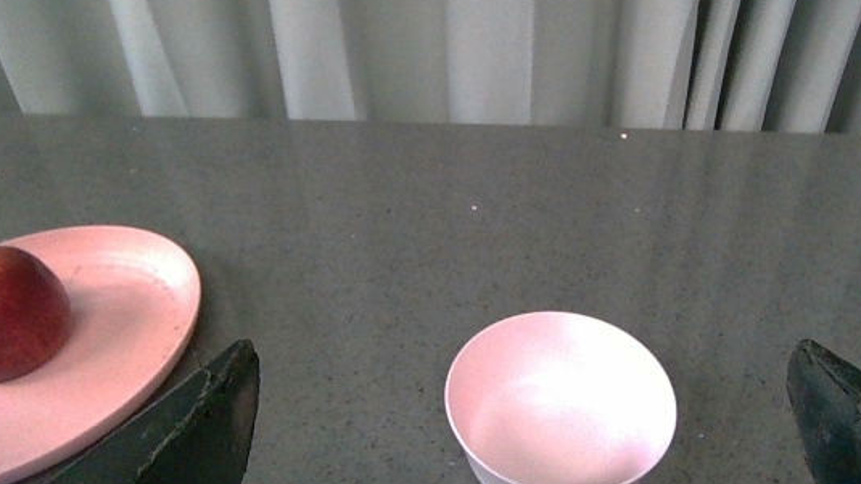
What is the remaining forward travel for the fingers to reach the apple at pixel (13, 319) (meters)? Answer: 0.235 m.
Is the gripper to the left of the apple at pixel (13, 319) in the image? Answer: Nope.
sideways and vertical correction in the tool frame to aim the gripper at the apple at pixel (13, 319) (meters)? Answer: Left: 0.296 m, then down: 0.187 m.
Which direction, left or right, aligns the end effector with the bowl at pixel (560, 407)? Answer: Right.
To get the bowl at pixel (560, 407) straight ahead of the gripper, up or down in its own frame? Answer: Down.
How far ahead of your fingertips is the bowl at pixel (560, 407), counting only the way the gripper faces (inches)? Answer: 8.2 in.
